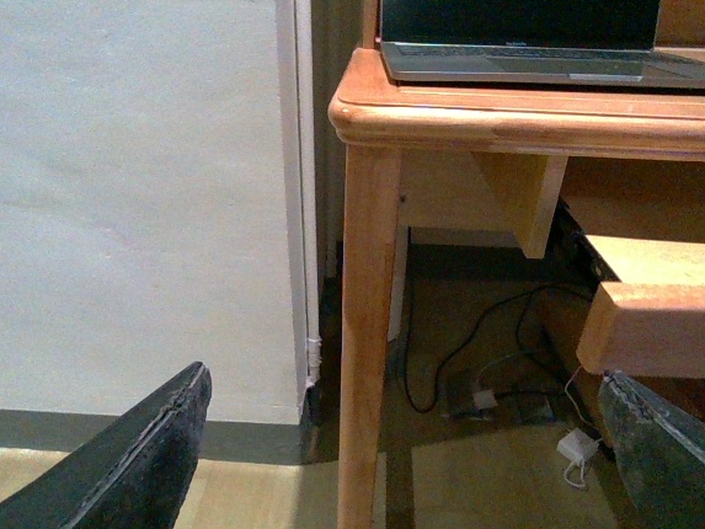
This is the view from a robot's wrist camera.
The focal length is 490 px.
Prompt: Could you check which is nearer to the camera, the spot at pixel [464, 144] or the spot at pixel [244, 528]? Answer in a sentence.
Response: Between the spot at pixel [464, 144] and the spot at pixel [244, 528], the lens is nearest to the spot at pixel [464, 144].

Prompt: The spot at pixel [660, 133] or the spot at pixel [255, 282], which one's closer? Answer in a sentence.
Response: Looking at the spot at pixel [255, 282] and the spot at pixel [660, 133], the camera sits closer to the spot at pixel [660, 133].

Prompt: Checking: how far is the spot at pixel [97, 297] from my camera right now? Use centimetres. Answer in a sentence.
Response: The camera sees the spot at pixel [97, 297] at a depth of 78 centimeters.

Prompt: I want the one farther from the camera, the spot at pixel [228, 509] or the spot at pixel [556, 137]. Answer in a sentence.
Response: Of the spot at pixel [228, 509] and the spot at pixel [556, 137], the more distant from the viewpoint is the spot at pixel [228, 509].

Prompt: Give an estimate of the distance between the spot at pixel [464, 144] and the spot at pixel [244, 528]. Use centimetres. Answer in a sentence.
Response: The spot at pixel [464, 144] and the spot at pixel [244, 528] are 80 centimeters apart.

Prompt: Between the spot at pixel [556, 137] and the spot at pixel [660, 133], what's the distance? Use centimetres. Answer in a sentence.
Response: The 3D distance between the spot at pixel [556, 137] and the spot at pixel [660, 133] comes to 6 centimeters.

